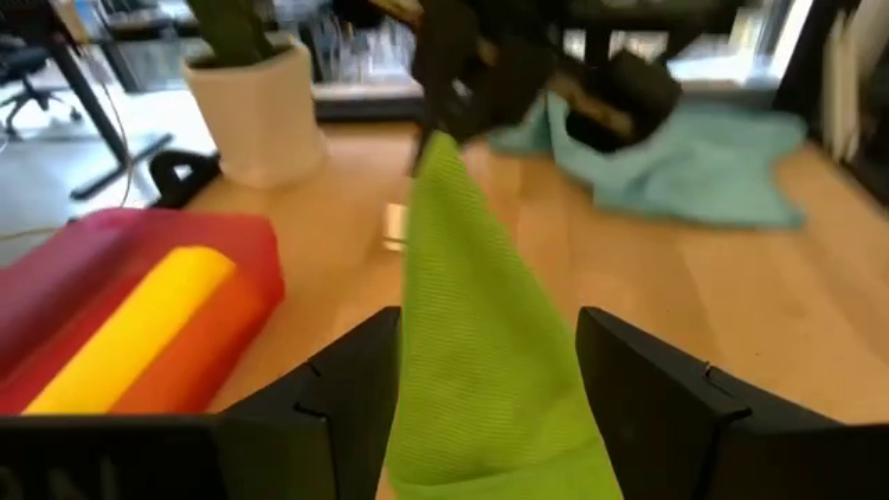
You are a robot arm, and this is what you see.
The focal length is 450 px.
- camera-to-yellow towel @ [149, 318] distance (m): 0.296
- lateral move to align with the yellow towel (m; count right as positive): -0.209
